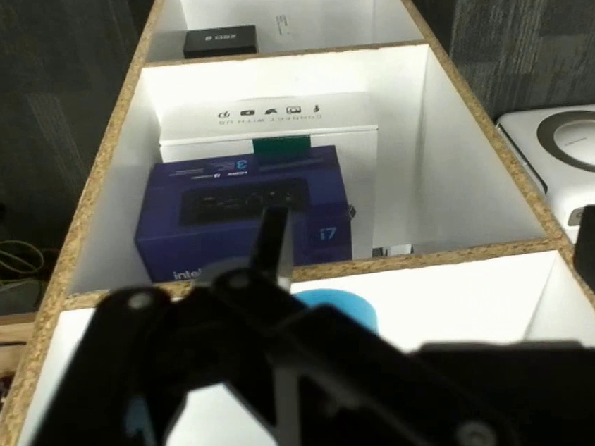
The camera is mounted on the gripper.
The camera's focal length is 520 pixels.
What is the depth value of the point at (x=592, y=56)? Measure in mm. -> 1462
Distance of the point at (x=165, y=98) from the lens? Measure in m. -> 0.53
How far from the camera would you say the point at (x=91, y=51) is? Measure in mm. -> 1402
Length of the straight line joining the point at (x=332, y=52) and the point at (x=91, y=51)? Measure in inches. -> 43
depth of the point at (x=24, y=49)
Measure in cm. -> 140
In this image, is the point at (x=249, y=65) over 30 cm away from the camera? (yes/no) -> Yes
